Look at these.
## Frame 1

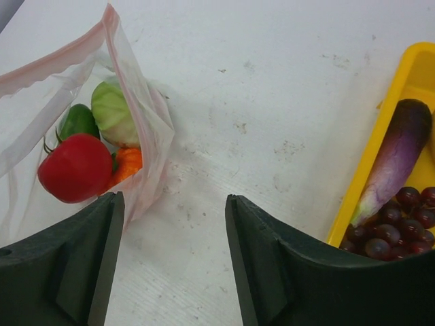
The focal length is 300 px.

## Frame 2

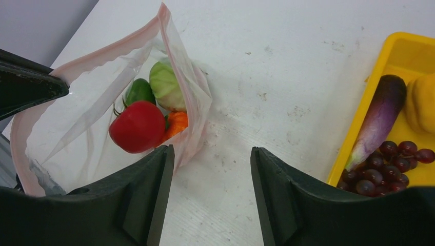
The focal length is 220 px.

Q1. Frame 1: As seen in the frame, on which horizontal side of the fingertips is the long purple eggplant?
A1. right

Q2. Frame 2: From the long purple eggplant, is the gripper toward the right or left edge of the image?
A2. left

